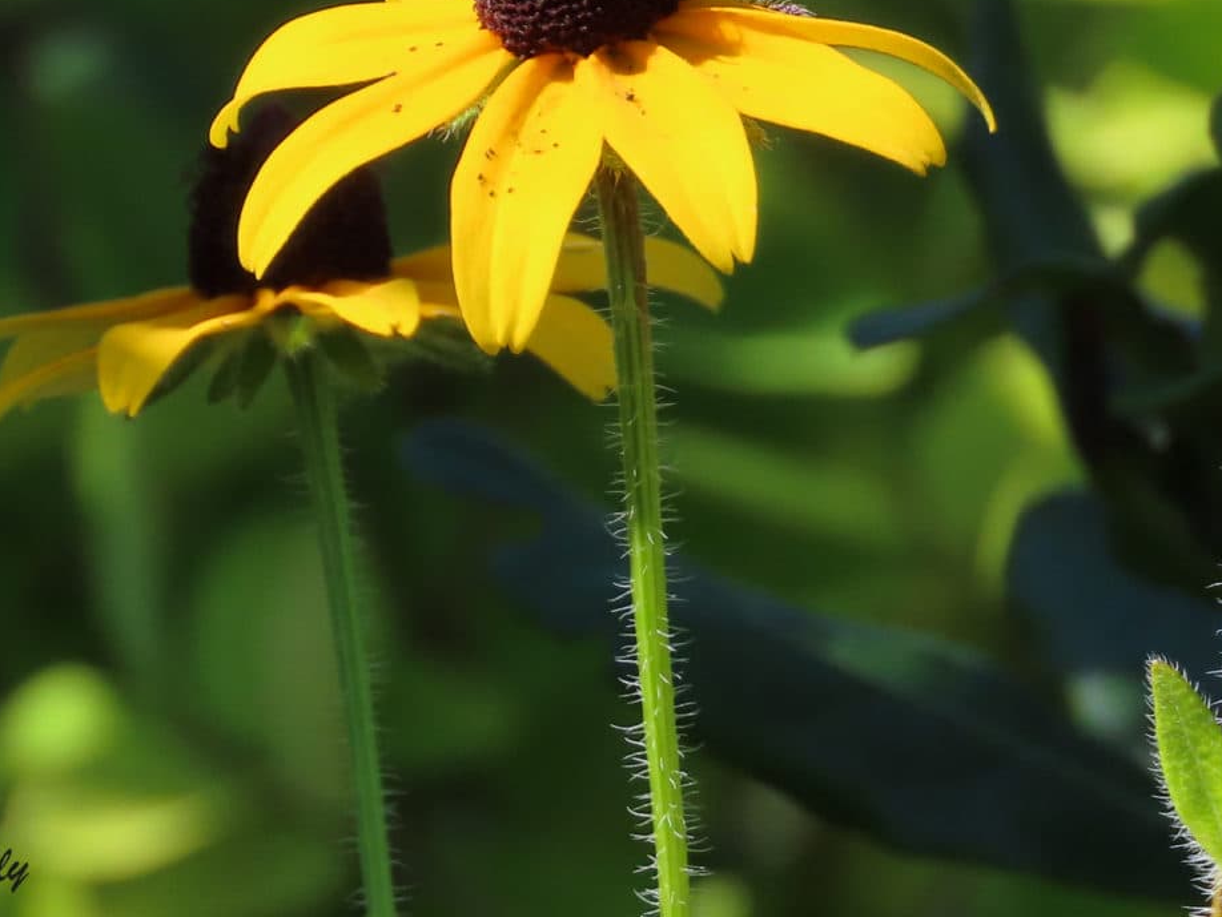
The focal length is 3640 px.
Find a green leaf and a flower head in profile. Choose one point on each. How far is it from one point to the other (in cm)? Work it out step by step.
Green leaf: pixel (840, 702), depth ≈ 31.1 cm
Flower head in profile: pixel (285, 293), depth ≈ 26.8 cm
Difference in the image plane ≈ 5.6 cm
Depth difference = 31.1 − 26.8 = 4.3 cm
Distance = √(difference in the image plane² + depth difference²) = √(5.6² + 4.3²) = 7.1 cm
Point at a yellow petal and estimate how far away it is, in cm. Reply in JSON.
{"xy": [837, 39], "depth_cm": 24.7}
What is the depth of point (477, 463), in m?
0.337
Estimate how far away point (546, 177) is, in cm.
23.9
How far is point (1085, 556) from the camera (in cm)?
36.4
